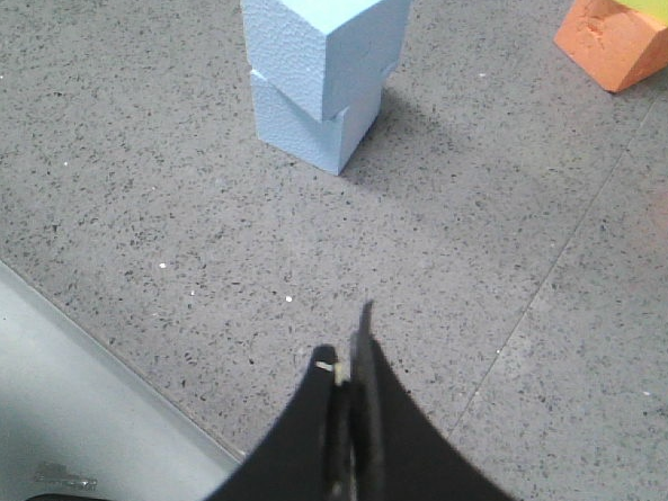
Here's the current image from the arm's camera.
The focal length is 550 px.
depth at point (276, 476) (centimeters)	7.1
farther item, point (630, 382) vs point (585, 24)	point (585, 24)
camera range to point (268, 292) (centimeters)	31.0
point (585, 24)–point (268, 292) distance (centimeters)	28.7
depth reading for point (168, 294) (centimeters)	30.6
